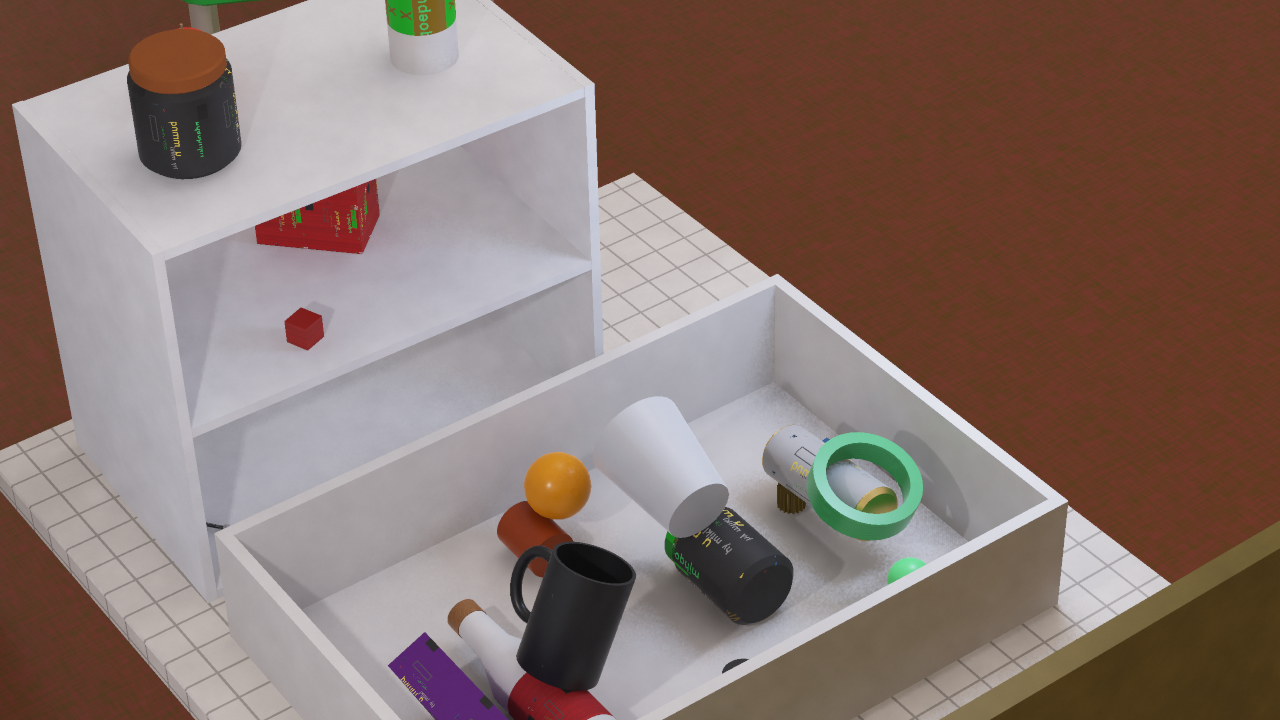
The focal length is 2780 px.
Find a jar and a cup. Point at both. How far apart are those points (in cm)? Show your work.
Jar: at (183, 104), depth ≈ 224.0 cm
Cup: at (661, 466), depth ≈ 236.9 cm
Gap in the image plane ≈ 48.6 cm
Depth gap = 236.9 − 224.0 = 12.9 cm
Distance = √(gap in the image plane² + depth gap²) = √(48.6² + 12.9²) = 50.3 cm
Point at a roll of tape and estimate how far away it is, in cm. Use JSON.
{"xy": [850, 516], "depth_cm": 238.6}
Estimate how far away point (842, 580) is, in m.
2.452
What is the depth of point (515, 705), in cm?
228.6
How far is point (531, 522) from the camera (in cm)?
245.1
